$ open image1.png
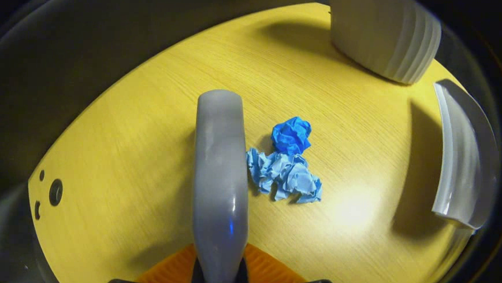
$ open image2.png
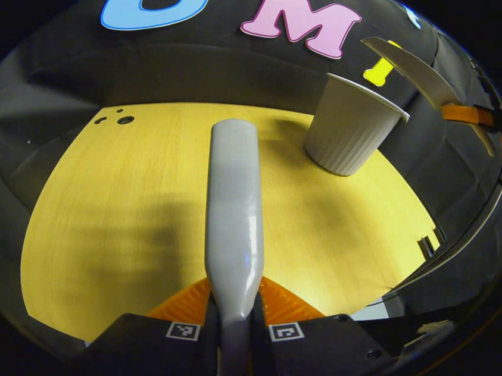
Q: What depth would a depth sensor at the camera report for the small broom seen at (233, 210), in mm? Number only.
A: 108
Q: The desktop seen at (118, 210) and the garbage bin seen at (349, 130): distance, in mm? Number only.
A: 492
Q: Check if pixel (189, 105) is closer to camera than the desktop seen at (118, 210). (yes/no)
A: No.
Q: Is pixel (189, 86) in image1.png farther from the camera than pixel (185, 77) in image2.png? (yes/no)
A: No.
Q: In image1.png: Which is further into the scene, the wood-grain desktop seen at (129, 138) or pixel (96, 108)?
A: pixel (96, 108)
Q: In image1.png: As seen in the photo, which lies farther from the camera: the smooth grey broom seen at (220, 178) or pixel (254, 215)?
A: pixel (254, 215)
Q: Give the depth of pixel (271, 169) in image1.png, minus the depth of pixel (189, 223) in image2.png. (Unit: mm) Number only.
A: -130
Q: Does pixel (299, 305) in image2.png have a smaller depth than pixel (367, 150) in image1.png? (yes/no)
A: Yes.
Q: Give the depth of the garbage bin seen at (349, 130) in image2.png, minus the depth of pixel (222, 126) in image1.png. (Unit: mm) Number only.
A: 250
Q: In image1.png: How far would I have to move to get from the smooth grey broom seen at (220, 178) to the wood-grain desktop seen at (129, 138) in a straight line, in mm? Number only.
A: 159
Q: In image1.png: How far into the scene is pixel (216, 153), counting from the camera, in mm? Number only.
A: 110
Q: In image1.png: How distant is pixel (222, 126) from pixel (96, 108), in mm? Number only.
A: 261
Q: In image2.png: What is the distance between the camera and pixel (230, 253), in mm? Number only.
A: 98
